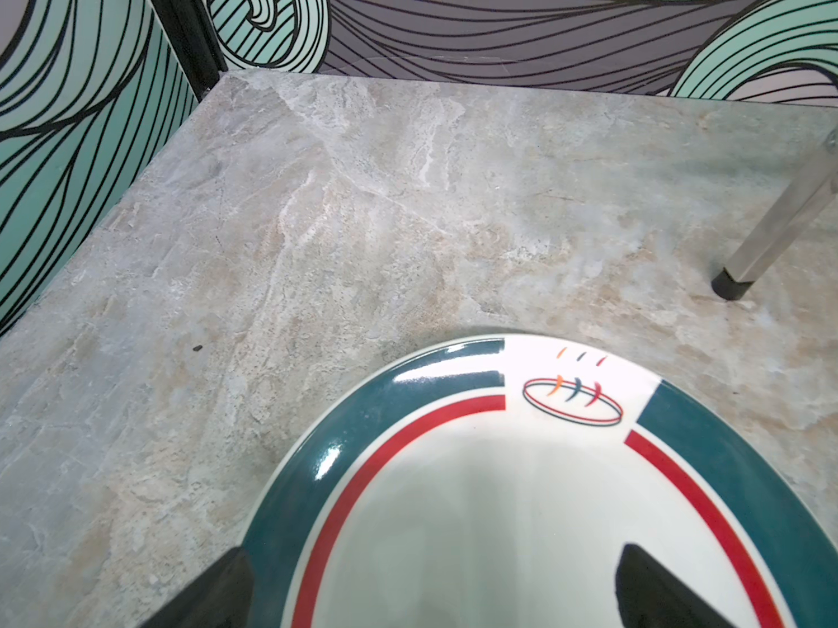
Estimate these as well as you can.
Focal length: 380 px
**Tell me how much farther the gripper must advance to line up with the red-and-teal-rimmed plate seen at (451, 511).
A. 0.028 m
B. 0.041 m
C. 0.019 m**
B. 0.041 m

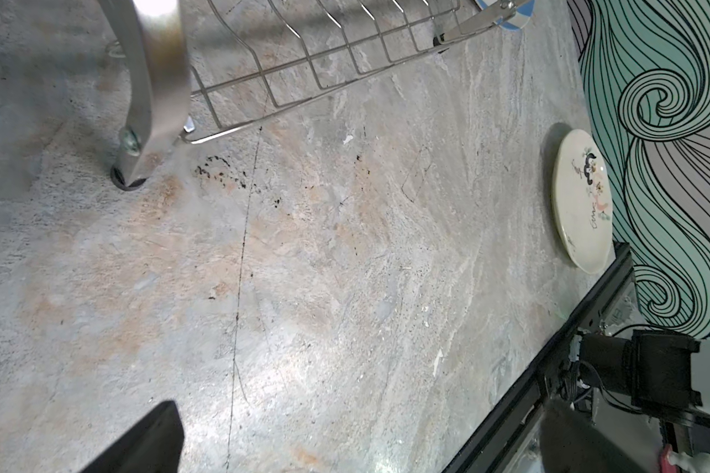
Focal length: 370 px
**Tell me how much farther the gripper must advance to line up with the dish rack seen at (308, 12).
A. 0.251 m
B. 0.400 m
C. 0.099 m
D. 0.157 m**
A. 0.251 m

